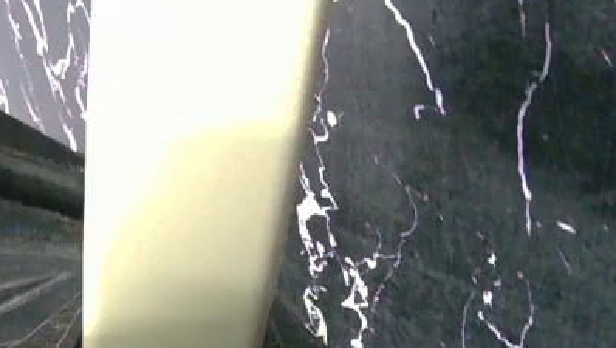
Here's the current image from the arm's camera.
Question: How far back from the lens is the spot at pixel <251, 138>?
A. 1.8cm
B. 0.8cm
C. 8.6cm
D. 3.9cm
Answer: C.

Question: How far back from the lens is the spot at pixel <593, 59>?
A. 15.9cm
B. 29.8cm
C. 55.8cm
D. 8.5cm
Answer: A.

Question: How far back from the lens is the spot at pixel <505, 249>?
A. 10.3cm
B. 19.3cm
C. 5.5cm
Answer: B.

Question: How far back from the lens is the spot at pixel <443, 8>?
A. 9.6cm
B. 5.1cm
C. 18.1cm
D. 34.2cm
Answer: C.

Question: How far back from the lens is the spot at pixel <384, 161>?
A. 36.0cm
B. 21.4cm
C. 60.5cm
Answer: B.

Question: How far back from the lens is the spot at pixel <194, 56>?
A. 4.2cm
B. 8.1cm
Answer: B.

